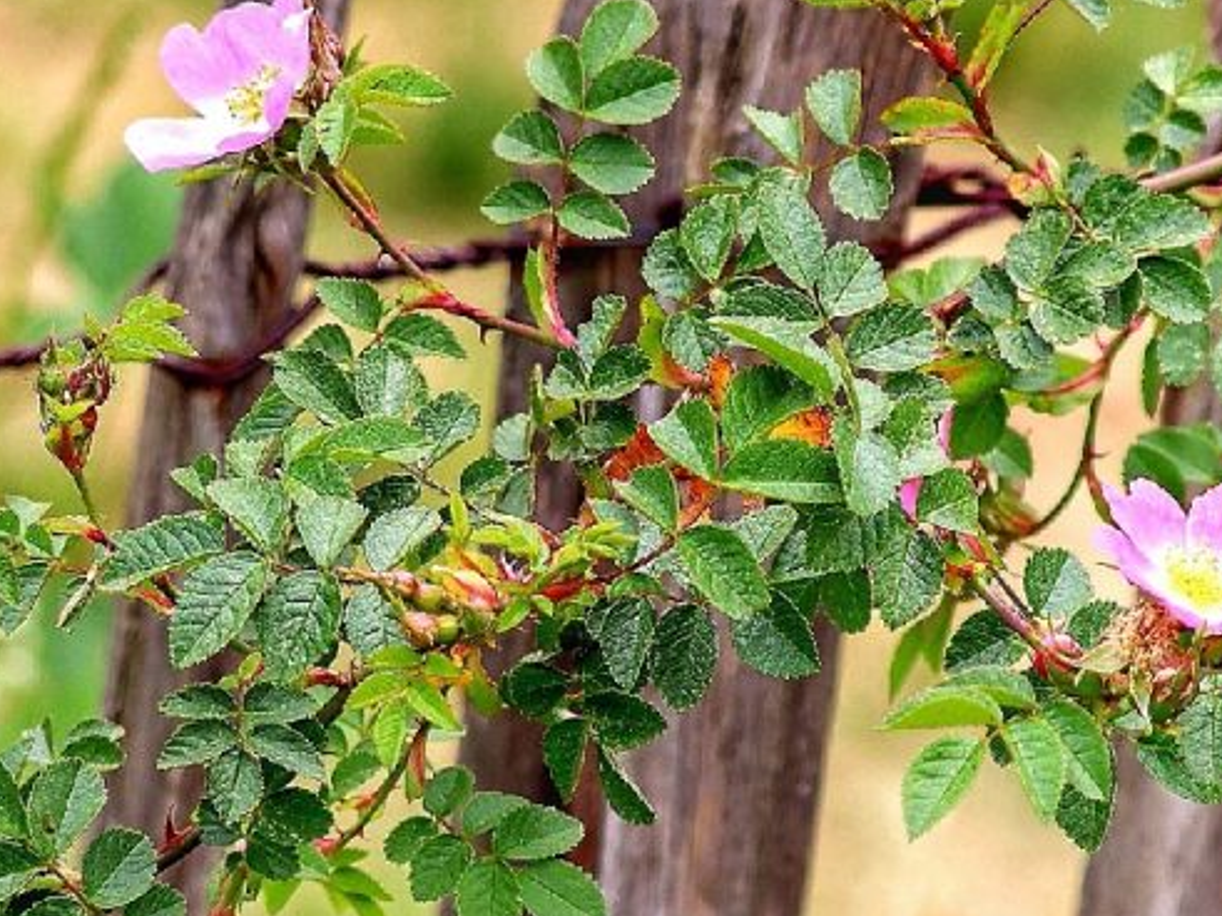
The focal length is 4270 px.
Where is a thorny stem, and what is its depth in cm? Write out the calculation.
Location: (419, 267)
Edges: (314, 177), (568, 344)
Apparent size = sqrt((568 - 314)^2 + (344 - 177)^2) = 304 px
True size: about 6.4 cm
Distance = focal length * true size / apparent size = 4270 * 6.4 / 304 = 89.9 cm
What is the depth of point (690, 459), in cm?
86.6
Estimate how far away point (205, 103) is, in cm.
89.4
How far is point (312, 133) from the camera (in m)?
0.870
